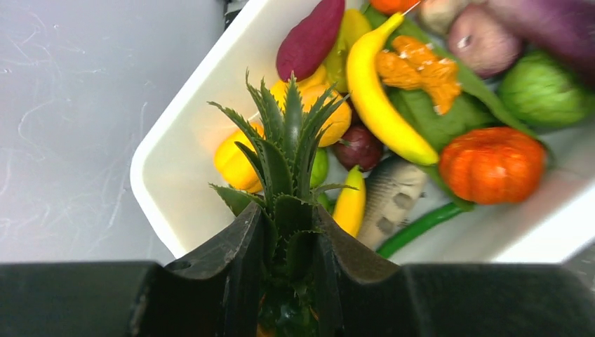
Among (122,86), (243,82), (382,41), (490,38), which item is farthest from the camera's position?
(122,86)

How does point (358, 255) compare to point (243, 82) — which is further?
point (243, 82)

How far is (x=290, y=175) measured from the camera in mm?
128

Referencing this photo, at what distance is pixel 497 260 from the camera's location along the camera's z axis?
0.189m

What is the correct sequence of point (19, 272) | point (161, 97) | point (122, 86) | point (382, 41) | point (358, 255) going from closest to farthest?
point (19, 272) < point (358, 255) < point (382, 41) < point (122, 86) < point (161, 97)

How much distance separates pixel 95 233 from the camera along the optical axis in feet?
1.134

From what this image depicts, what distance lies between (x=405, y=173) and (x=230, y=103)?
0.211 meters

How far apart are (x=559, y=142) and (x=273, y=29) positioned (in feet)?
0.951

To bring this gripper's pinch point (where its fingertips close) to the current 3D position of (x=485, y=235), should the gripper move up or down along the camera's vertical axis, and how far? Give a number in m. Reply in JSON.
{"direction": "down", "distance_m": 0.034}

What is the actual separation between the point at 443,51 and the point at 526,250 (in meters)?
0.208

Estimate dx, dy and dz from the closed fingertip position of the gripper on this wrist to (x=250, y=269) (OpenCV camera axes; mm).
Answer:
(-11, 12, -53)

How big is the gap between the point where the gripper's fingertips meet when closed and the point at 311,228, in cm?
3.0

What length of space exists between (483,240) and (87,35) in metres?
0.442

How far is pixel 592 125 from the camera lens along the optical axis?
252mm

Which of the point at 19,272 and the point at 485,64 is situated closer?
the point at 19,272

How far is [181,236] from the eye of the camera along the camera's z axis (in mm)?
317

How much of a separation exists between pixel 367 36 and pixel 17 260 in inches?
16.03

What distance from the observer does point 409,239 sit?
1.085 ft

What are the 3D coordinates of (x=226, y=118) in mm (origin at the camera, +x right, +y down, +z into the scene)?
(-80, -65, 370)

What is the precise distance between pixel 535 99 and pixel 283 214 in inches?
9.88

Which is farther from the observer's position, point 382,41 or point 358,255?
point 382,41

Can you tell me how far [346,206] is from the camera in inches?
12.29

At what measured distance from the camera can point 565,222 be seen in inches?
6.91

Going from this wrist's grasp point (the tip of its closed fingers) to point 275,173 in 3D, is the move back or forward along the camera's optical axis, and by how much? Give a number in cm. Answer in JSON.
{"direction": "back", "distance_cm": 2.0}

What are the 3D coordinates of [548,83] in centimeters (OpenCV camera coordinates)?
(20.8, -7.1, 24.2)

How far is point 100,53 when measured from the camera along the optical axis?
344mm

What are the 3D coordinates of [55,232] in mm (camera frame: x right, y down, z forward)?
(-245, 63, 310)
